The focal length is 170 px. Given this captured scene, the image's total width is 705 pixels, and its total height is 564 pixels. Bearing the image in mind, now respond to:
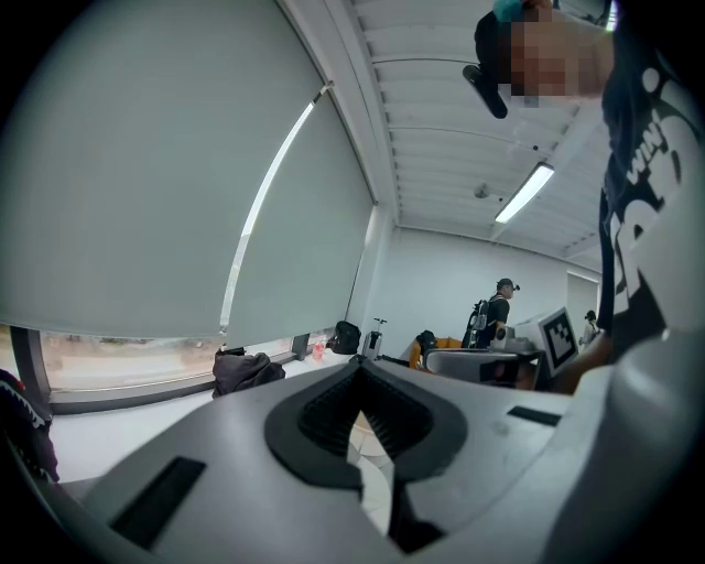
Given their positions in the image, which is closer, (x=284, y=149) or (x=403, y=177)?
(x=284, y=149)

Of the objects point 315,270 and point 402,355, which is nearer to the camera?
point 315,270

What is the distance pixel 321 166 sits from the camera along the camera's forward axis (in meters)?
1.078

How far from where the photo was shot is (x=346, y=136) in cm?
127.8

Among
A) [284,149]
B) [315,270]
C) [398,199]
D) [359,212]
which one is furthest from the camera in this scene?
[398,199]

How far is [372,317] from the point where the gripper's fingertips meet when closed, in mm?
2826

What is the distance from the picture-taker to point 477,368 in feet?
0.492

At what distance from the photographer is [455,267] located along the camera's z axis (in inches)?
110.27

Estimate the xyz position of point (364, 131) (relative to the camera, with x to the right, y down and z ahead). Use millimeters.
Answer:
(92, -1466, 1307)

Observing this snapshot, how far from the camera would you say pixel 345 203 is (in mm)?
1570

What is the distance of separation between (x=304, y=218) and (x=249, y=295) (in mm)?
612

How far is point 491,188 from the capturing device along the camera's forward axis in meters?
1.627

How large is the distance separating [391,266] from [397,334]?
1.273 metres

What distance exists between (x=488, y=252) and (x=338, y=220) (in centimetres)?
295.7

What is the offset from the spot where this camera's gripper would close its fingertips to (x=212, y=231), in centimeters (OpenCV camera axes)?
(-57.7, -24.7, 41.9)

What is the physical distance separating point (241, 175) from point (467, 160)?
7.432 feet

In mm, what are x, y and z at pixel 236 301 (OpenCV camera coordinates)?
(-566, 100, 692)

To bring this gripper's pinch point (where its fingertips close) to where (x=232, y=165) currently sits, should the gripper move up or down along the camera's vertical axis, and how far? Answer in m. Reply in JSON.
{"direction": "up", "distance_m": 0.540}

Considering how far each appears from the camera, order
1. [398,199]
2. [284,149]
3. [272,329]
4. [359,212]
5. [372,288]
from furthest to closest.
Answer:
[398,199]
[372,288]
[359,212]
[272,329]
[284,149]

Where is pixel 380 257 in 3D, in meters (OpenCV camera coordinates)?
(0.399, -0.357, 2.519)

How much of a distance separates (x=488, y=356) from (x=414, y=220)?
3.340 meters

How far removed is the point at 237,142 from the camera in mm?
498

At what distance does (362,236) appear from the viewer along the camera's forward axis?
2.266m

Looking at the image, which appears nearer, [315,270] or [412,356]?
[315,270]

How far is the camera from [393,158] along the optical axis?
181.3 centimetres

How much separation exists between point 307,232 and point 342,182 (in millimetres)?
689

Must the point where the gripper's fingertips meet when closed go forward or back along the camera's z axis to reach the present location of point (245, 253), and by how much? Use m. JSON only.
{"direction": "forward", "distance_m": 0.590}
